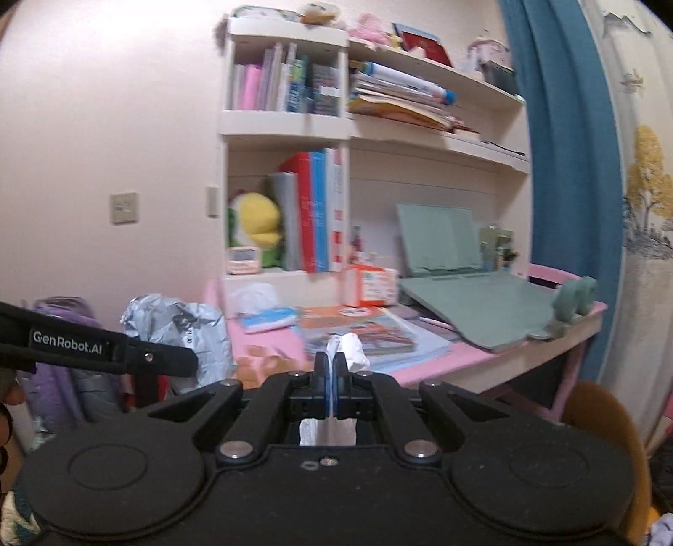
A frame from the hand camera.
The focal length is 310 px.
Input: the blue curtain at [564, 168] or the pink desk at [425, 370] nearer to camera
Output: The pink desk.
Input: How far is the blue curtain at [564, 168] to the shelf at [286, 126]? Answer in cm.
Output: Approx. 95.5 cm.
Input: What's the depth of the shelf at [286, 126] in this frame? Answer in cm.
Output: Approx. 64.3 cm.
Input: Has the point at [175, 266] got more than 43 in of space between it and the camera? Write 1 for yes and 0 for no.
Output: 0
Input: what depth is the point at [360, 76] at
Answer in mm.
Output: Approx. 657 mm.
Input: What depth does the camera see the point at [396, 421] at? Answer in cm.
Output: Approx. 6.8 cm.
